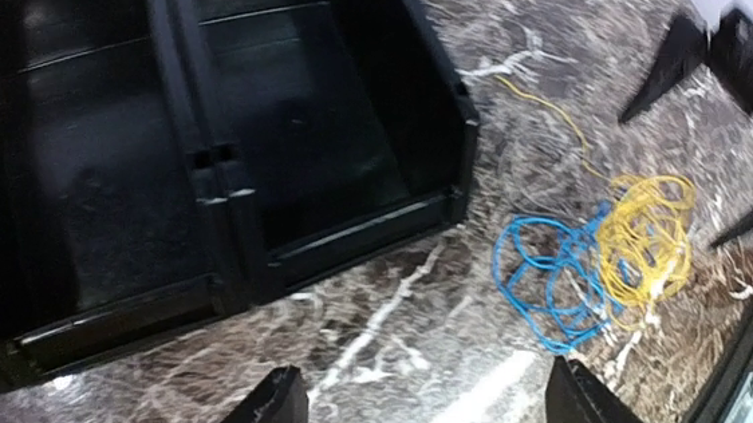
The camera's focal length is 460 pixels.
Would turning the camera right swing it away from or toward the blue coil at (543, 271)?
toward
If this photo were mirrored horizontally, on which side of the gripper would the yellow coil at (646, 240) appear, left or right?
left
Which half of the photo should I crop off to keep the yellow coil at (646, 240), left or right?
left
